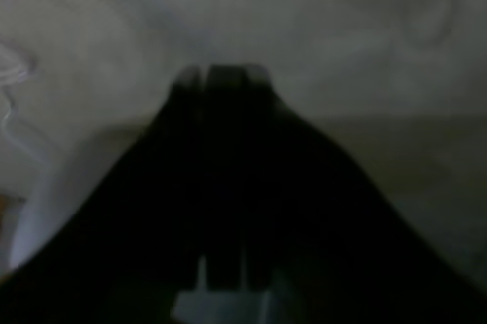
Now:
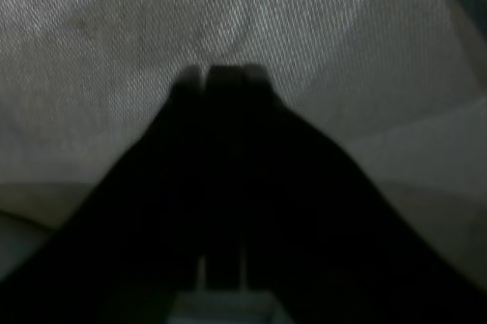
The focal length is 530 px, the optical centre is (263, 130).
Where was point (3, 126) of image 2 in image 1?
[202, 46]
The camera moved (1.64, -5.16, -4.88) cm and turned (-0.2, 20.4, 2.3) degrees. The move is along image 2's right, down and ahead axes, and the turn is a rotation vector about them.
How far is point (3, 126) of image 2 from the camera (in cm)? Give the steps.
In image 1: (202, 46)
Lens distortion: small
Corrected for the turn = (202, 46) rotated by (0.2, -20.4, -2.3) degrees = (-11, 41)
Shift in y = 41 − 126 = -85 px
Pixels from centre = 41 − 130 = -89 px
Depth = (focal length × move down − pixels from centre × move ahead) ÷ shift = (530 × (-5.16) − (-89) × (-4.88)) ÷ (-85) = (-2734.8 − 434.32) ÷ (-85) = -3169.12 ÷ (-85) = 37.3 cm
